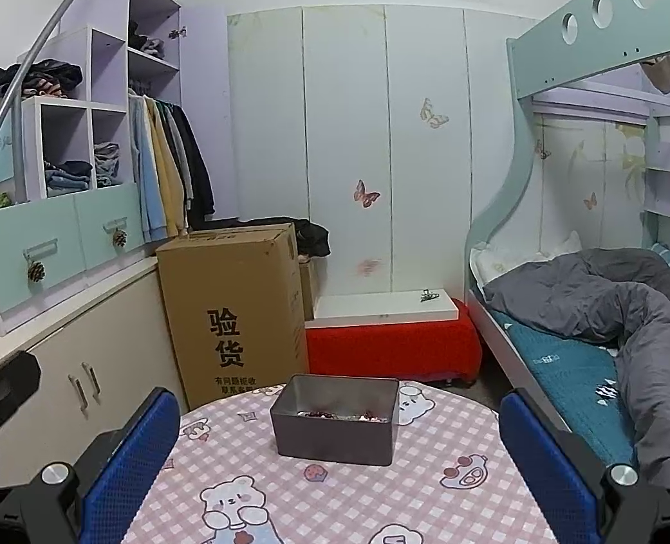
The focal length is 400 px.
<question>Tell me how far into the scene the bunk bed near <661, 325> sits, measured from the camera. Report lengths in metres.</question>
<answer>Roughly 0.802 m from the viewpoint.</answer>
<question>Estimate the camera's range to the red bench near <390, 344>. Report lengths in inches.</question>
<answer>66.6 in from the camera.</answer>
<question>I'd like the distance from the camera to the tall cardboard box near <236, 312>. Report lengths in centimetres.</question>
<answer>Maybe 130.6 cm.</answer>
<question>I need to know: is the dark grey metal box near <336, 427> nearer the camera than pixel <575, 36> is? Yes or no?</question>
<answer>yes</answer>
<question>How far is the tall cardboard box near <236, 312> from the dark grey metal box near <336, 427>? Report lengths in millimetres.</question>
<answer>Straight line: 941 mm.</answer>
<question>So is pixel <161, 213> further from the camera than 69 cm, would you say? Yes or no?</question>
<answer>yes</answer>
